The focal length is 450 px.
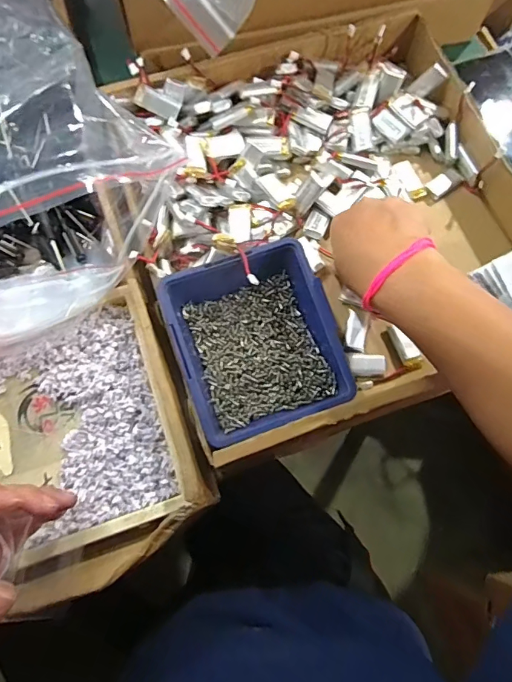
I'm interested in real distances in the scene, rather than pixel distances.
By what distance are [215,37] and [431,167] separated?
0.820 ft

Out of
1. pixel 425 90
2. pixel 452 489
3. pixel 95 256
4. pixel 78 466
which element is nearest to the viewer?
pixel 78 466

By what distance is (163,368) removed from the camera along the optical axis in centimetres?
35.1

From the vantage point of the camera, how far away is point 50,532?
349 millimetres

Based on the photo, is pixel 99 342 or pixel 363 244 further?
pixel 99 342

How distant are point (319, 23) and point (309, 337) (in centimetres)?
32.9

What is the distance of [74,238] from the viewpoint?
16.31 inches

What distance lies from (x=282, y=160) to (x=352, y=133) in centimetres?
7.6

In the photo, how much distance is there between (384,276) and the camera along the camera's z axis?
0.975ft

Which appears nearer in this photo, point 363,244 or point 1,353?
point 363,244

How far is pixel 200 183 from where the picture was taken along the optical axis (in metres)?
0.44

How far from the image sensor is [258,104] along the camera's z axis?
0.44 meters

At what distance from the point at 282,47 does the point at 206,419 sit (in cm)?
38.5

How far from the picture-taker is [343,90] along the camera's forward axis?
463 millimetres

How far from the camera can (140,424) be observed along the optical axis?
37.1 centimetres

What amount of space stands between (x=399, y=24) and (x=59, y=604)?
0.61 metres

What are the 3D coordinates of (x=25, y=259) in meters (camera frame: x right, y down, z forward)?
(-0.218, -0.077, 0.428)

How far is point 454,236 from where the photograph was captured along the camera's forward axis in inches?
17.64

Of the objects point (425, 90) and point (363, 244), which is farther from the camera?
point (425, 90)

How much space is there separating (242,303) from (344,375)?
4.30 inches

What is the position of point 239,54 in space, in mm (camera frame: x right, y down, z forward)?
(-16, -288, 454)

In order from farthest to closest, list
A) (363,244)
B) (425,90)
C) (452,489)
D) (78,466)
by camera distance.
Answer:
(452,489) > (425,90) > (78,466) > (363,244)

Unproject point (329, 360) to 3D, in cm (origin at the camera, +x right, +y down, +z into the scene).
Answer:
(6.0, 1.5, 36.7)
